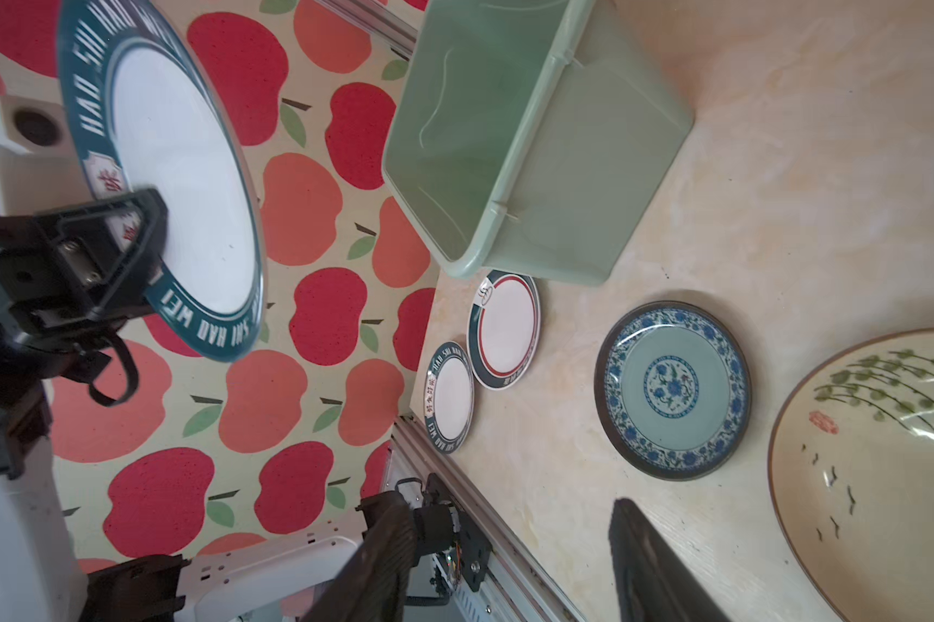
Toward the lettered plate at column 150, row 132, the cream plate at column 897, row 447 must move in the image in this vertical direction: up.
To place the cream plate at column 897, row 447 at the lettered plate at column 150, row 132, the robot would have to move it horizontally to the left in the image.
